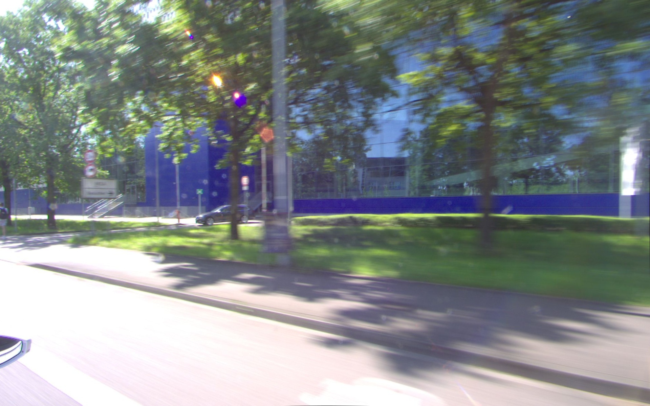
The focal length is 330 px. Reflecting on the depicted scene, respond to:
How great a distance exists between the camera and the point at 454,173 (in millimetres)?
44295

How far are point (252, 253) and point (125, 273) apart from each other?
3.00m

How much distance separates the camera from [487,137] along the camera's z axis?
8955 millimetres

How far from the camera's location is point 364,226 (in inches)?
749

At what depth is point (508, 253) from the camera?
33.6 ft

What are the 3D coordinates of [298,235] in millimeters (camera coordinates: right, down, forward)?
(-1261, 1221, 15791)

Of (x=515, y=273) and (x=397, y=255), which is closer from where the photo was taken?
(x=515, y=273)

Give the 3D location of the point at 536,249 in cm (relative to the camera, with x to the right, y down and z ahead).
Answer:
(693, 127, 1093)

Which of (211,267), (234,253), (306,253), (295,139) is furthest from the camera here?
(295,139)

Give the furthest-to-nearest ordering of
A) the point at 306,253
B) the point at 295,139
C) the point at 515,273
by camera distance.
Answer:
1. the point at 295,139
2. the point at 306,253
3. the point at 515,273

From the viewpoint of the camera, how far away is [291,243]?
748 centimetres

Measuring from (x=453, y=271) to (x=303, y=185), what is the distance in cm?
5237

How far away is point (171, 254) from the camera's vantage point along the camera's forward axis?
386 inches

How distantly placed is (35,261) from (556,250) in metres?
15.7

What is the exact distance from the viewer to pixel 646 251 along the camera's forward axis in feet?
32.2

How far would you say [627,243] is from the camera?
1093 centimetres

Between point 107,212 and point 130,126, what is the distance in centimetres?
3266

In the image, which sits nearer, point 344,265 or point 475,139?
point 344,265

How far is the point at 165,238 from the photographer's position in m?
14.0

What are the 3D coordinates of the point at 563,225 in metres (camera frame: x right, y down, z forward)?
(9.67, 0.63, 13.50)

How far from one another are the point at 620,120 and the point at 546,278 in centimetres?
724

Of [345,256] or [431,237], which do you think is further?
[431,237]

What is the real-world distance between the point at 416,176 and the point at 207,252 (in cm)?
4108
